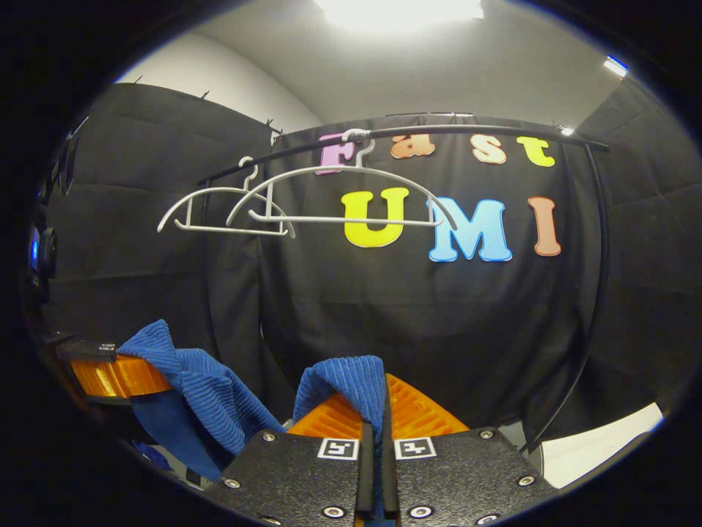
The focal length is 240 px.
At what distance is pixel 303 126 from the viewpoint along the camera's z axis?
2.142 metres

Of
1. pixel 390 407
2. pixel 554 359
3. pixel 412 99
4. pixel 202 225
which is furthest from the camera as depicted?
pixel 412 99

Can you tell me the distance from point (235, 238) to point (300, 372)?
851mm

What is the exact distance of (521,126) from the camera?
0.853 meters

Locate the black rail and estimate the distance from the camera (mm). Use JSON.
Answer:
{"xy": [419, 130], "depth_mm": 321}

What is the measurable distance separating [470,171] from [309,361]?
129.2cm

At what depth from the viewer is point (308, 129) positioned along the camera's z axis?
50.35 inches

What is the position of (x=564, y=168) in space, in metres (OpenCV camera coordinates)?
(1.071, -0.577, 0.737)

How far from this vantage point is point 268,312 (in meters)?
1.160

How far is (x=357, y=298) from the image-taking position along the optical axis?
1.006 meters

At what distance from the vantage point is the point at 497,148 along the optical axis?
895mm

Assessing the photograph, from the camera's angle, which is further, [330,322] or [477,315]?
[330,322]

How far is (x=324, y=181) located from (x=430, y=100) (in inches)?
80.35

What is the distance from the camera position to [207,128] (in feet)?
2.963

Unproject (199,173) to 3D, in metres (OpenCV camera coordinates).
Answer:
(-0.778, -0.508, 0.926)

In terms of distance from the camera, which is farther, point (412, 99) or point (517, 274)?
point (412, 99)

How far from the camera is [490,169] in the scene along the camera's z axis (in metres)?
0.898

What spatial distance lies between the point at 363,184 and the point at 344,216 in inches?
8.24
